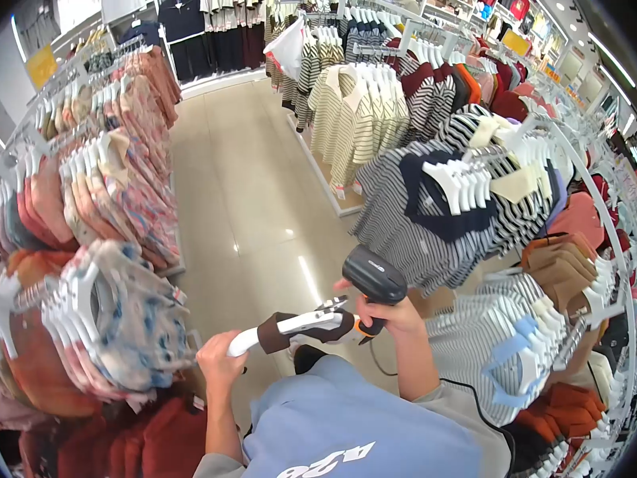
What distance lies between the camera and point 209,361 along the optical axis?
0.366 m

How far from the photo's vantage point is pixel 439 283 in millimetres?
694

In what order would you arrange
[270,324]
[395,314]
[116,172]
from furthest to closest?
[116,172]
[270,324]
[395,314]

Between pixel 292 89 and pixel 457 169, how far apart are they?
125.1cm

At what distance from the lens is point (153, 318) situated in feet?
2.137

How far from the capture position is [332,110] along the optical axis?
1003mm

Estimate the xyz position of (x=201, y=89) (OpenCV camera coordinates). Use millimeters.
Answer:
(-1385, -1852, 2335)

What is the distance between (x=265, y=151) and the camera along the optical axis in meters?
1.998

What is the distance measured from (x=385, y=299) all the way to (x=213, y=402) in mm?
370

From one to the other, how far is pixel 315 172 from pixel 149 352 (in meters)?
1.760

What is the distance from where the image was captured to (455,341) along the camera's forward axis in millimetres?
671

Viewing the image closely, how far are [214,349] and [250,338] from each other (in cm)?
7.2

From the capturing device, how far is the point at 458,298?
0.677 m

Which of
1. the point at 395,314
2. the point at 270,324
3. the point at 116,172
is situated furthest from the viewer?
the point at 116,172

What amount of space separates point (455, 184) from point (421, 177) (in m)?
0.131

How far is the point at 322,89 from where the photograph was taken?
38.22 inches

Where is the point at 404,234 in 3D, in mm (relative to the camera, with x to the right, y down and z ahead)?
(290, -16, 799)

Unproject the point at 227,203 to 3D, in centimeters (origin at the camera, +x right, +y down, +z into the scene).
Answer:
(-66.3, -26.8, 170.0)

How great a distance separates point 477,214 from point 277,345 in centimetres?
62.3

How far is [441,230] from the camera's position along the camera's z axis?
0.629m

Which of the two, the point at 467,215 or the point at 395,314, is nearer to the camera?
the point at 395,314

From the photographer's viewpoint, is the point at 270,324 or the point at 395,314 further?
the point at 270,324

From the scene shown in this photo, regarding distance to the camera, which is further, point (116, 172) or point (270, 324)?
point (116, 172)
